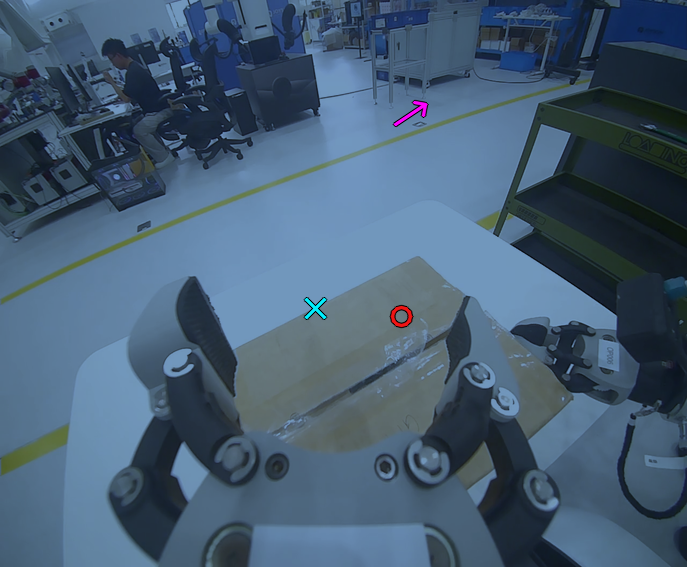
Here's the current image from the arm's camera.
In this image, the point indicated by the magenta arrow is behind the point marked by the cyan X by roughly two hundred eighty-three centimetres.
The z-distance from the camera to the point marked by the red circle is thirty-two centimetres.
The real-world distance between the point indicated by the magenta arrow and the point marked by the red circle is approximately three hundred eighty-six centimetres.
